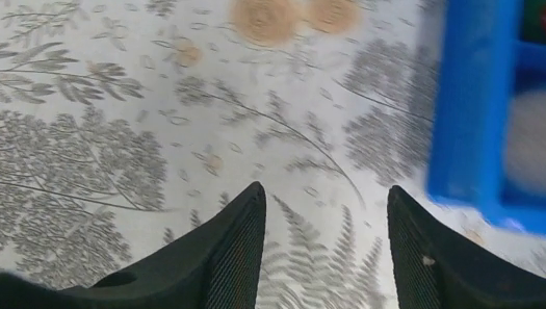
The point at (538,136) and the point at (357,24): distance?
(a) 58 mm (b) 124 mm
b
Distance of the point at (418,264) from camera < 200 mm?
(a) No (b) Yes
b
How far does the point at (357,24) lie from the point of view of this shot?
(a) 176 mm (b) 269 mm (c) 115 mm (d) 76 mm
b
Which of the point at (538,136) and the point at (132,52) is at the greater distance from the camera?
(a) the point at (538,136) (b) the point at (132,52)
b
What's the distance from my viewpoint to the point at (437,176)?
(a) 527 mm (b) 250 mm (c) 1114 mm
b
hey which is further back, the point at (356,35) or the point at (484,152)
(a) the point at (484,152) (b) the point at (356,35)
b
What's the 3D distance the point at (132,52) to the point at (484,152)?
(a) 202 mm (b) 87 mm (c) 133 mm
a
